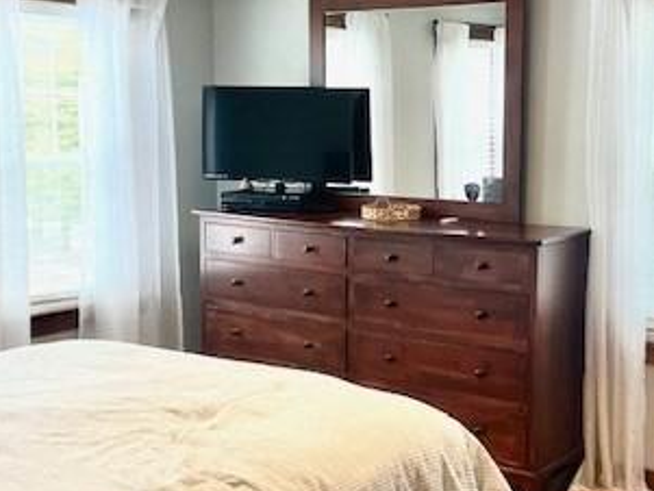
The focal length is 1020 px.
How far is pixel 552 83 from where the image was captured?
13.8 ft

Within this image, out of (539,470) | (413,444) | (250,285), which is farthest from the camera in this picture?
(250,285)

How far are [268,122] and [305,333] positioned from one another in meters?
1.04

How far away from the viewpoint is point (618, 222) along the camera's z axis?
395cm

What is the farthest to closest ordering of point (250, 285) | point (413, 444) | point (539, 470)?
point (250, 285) → point (539, 470) → point (413, 444)

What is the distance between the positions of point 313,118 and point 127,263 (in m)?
1.09

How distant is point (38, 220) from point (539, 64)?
228 cm

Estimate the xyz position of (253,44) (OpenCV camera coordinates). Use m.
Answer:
(-0.37, -1.02, 5.19)

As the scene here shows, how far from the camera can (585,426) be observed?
4117 mm

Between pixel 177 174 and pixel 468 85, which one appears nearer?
pixel 468 85

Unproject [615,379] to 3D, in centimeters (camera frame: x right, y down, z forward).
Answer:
(115, 53, 402)

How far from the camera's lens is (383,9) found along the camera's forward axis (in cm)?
458

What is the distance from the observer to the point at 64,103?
4.64m

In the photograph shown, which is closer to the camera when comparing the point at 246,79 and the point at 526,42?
the point at 526,42

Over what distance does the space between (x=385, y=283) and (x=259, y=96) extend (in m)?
1.20

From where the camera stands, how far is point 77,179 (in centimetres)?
470

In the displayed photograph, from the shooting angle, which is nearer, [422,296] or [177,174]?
[422,296]

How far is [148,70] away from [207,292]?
108 centimetres

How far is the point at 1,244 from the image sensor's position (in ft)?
14.0

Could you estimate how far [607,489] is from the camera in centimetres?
409

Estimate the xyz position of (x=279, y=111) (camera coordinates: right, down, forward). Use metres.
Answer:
(-0.22, -0.62, 4.75)

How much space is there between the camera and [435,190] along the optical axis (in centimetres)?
450

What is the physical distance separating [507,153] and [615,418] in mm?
1174
